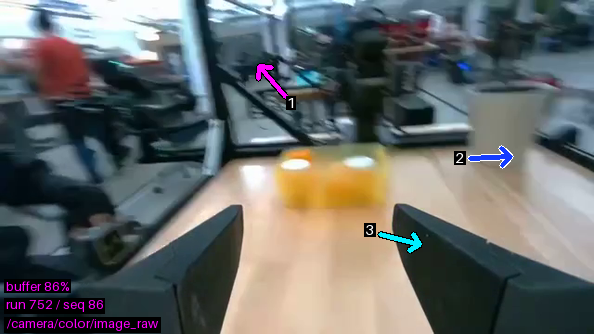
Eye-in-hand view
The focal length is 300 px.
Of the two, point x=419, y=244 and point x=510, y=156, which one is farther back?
point x=510, y=156
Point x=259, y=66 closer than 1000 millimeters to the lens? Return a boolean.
false
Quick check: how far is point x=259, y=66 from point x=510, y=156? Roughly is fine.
2226 millimeters
